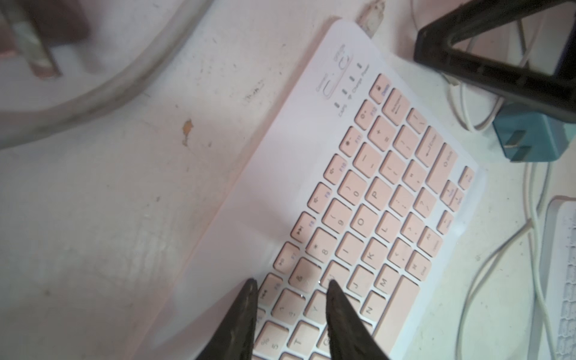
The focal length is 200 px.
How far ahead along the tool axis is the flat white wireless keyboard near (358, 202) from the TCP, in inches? 1.4 in
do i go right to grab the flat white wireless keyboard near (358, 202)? yep
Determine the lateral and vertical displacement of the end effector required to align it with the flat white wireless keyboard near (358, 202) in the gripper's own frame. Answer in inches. 1.6 in to the right, 0.9 in up
